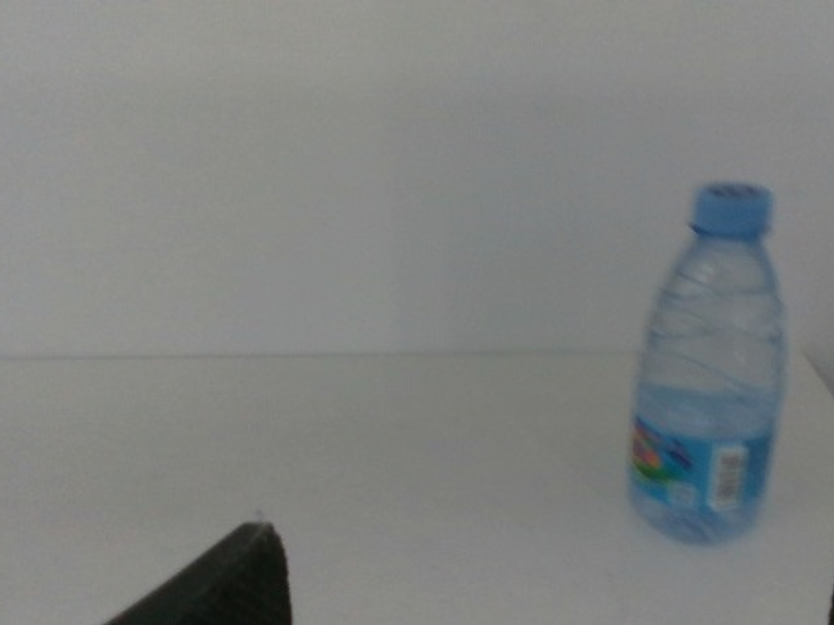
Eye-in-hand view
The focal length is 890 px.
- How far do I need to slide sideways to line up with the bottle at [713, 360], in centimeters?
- That's 7.5 centimeters right.
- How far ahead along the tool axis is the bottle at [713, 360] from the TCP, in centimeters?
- It's 24.4 centimeters.
